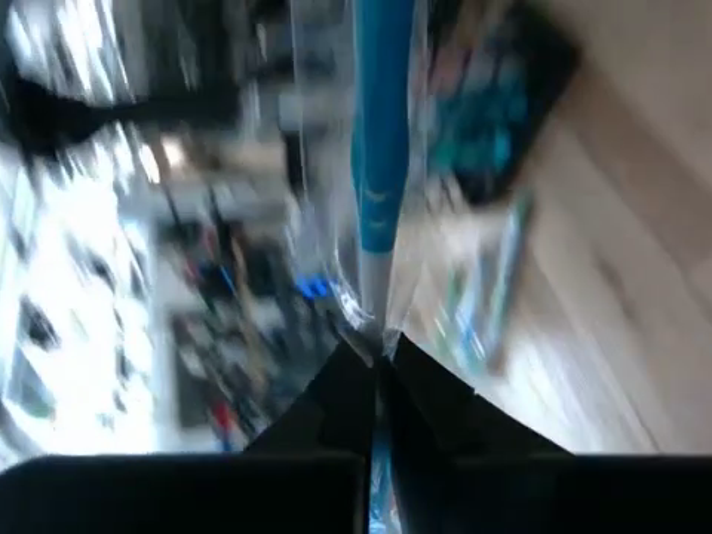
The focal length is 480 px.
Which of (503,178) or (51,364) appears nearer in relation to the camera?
(503,178)

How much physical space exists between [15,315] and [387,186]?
287.9 cm

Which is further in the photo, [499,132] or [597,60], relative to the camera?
[499,132]

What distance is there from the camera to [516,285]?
40.4 centimetres

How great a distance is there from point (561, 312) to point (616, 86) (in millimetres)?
156

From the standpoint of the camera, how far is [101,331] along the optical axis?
249.1 centimetres

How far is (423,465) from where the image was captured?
0.071 m

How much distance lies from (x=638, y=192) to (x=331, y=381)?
0.881ft

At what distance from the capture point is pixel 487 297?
1.479ft

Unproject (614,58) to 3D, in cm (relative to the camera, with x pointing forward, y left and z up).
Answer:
(28.3, -15.0, 12.1)

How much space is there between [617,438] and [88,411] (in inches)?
110.23

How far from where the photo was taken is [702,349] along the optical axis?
254 millimetres

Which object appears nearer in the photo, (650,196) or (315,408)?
(315,408)

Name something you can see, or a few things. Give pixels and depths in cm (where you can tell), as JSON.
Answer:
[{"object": "wrapped toothbrush", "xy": [374, 340], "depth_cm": 9.4}, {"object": "clear wrapper", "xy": [381, 163]}]

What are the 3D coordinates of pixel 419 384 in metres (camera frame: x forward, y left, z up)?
(0.078, -0.010, -0.019)

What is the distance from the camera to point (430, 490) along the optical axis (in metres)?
0.069

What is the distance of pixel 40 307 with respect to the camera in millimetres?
2400

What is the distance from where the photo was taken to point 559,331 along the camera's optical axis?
360 millimetres
